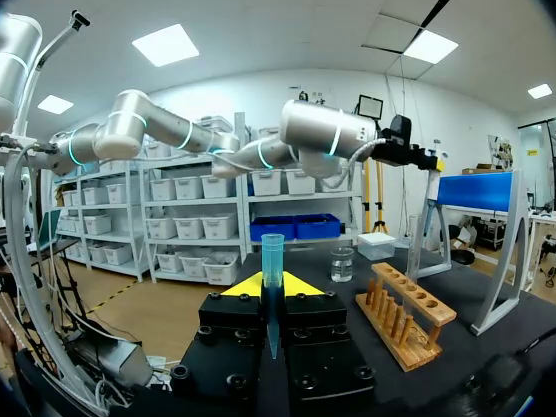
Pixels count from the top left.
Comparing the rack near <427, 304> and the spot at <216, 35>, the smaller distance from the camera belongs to the rack near <427, 304>.
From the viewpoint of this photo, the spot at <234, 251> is 2.26 m away.
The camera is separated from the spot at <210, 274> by 1.93 m.
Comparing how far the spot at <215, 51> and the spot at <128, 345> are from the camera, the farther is the spot at <215, 51>.
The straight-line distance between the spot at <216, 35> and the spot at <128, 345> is 2.59 m.
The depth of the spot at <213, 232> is 2.04 m.
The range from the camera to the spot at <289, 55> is 2.04 m.
